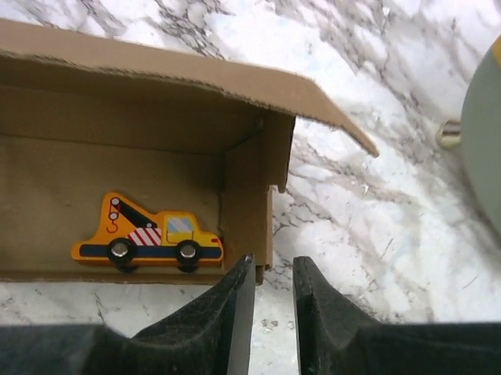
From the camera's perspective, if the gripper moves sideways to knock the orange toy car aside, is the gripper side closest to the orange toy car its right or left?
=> Left.
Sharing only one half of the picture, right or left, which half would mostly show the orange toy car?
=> Left.
